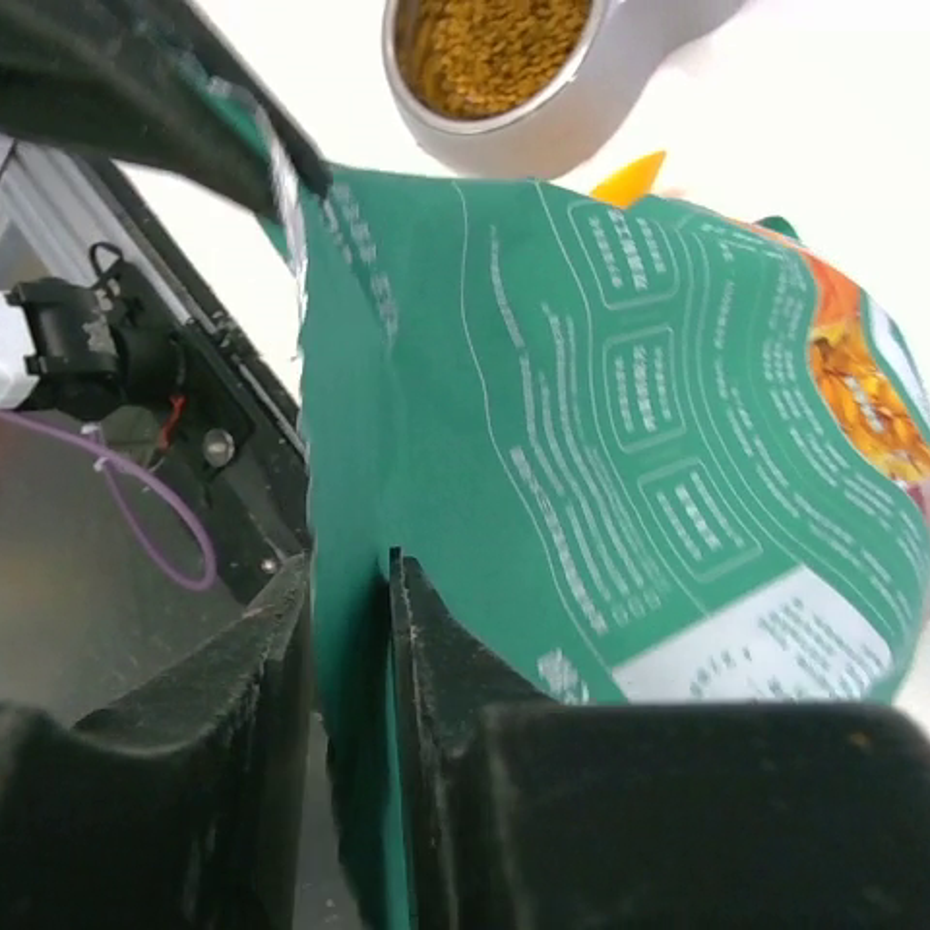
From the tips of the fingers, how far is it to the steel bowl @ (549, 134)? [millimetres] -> It's 355 mm.
